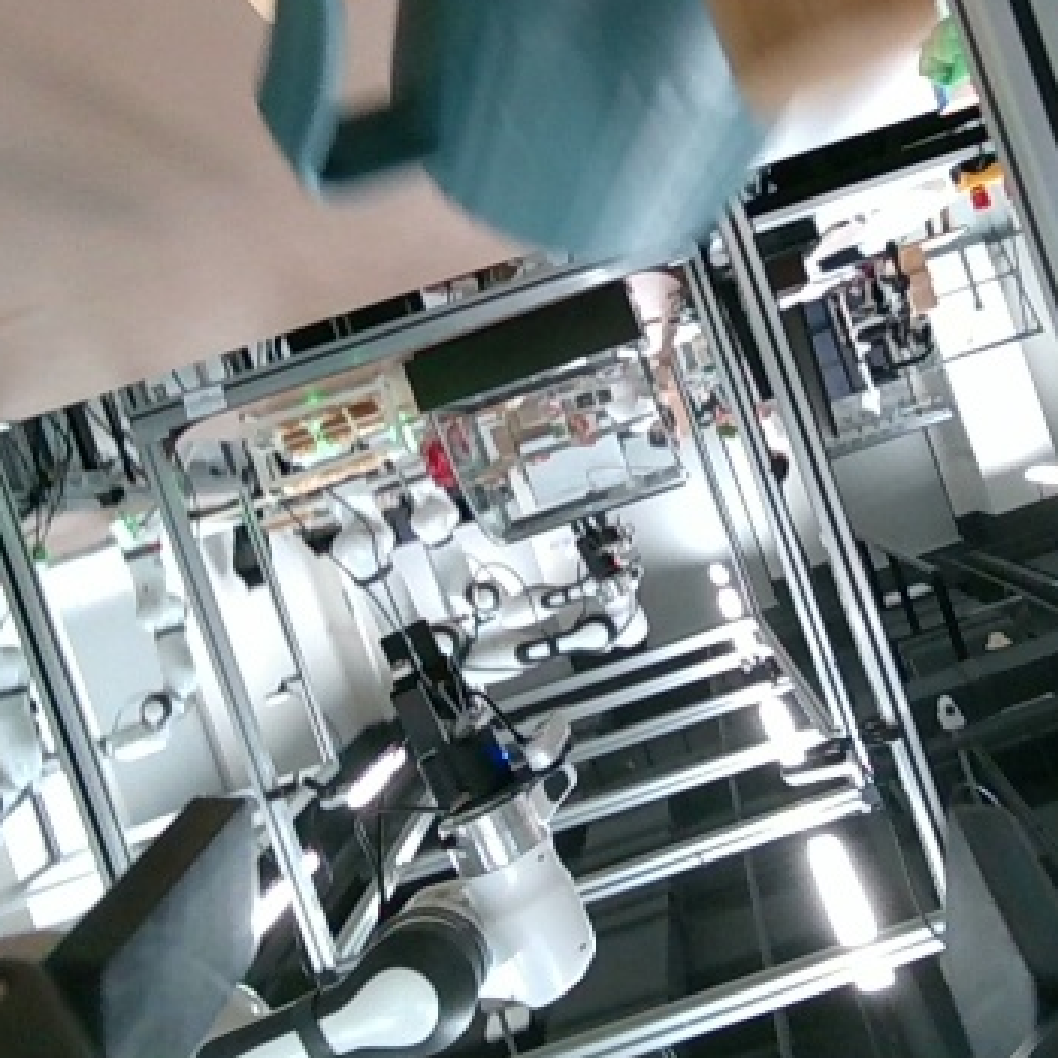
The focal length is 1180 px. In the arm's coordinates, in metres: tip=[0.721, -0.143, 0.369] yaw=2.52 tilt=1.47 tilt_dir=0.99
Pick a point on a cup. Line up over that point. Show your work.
Cup: at (521, 25)
Where the gripper would land: (307, 27)
Gap right in the picture ≈ 0.029 m
Gap up in the picture ≈ -0.001 m
Picture right, in the arm's axes = (cos(yaw), sin(yaw)) = (cos(2.52), sin(2.52)) = (-0.813, 0.582)
Picture up, in the arm's axes = (-sin(yaw), cos(yaw)) = (-0.582, -0.813)
Move = gap right × picture right + gap up × picture up = 0.029 × (-0.813, 0.582) + (-0.001) × (-0.582, -0.813) = (-0.023, 0.018) m
New position = tip + move = (0.721, -0.143) + (-0.023, 0.018) = (0.698, -0.125) m
Distance to move = √((-0.023)² + 0.018²) = 0.029 m
Lined up already (within 0.02 m)? 0.029 ≥ 0.02, so no
